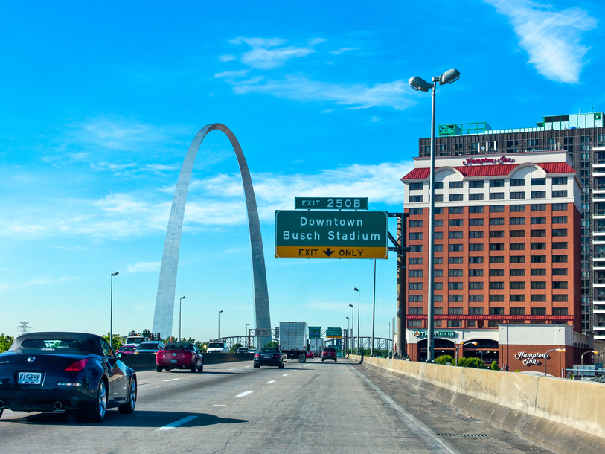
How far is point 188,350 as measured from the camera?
35111 mm

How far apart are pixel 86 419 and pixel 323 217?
26.4m

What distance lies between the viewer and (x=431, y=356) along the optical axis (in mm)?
26385

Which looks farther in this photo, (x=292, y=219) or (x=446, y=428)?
(x=292, y=219)

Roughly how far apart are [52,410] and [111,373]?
132cm

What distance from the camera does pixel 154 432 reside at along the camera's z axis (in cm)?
1050

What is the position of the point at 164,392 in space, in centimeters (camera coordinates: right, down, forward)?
(-359, 429, 1919)

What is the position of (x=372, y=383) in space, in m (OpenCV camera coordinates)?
(2.69, 6.02, 28.64)

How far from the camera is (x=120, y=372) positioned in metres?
12.5

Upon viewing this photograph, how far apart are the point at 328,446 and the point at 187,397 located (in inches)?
342

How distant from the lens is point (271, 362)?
4560cm

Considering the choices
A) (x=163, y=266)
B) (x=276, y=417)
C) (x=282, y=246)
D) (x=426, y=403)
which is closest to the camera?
(x=276, y=417)

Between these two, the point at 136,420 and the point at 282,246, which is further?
the point at 282,246

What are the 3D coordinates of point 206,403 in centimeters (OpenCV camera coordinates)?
(-208, 381, 1607)

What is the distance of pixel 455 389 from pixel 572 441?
8.75 metres

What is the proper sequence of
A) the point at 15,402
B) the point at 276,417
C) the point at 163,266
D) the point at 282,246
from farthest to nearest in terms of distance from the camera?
the point at 163,266, the point at 282,246, the point at 276,417, the point at 15,402

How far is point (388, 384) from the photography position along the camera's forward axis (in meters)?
28.5

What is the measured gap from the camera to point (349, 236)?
36.7 meters

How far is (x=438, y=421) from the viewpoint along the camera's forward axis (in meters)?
13.3

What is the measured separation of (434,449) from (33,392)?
221 inches

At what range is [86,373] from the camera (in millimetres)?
10848

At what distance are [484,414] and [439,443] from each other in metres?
3.55

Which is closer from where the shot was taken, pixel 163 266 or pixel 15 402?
pixel 15 402
